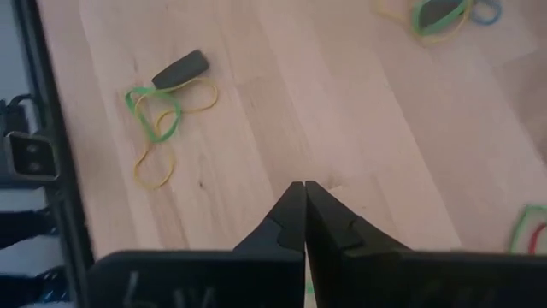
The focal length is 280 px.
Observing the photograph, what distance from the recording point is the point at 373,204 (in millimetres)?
254

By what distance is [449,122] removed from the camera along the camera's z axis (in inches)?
10.17

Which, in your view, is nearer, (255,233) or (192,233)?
(255,233)

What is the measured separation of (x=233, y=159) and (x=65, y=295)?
20.9 cm

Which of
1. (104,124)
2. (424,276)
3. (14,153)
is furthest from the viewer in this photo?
(104,124)

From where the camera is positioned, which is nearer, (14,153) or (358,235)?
(358,235)

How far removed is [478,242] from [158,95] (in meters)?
0.33

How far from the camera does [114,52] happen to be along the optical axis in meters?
0.30

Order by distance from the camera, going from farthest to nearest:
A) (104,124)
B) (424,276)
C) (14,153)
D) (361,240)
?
(104,124) → (14,153) → (361,240) → (424,276)

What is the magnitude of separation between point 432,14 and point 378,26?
0.05m

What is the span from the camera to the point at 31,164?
0.817ft

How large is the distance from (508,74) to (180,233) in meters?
0.35

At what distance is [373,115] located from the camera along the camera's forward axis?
0.872ft

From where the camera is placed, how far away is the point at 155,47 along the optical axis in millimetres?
297

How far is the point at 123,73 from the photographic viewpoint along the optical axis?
296 mm

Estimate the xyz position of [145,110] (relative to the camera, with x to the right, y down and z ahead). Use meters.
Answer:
(-0.131, -0.044, 0.287)

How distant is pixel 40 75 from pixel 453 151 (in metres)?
0.43

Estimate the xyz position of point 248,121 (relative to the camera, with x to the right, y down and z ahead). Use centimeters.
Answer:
(-2.3, -3.2, 27.6)

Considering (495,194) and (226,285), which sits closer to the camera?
(226,285)

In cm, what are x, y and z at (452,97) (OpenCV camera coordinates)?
(17.1, -5.3, 26.1)

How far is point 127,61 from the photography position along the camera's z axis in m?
0.30

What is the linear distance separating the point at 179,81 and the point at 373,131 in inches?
7.65

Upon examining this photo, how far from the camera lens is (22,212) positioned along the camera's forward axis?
0.28 metres
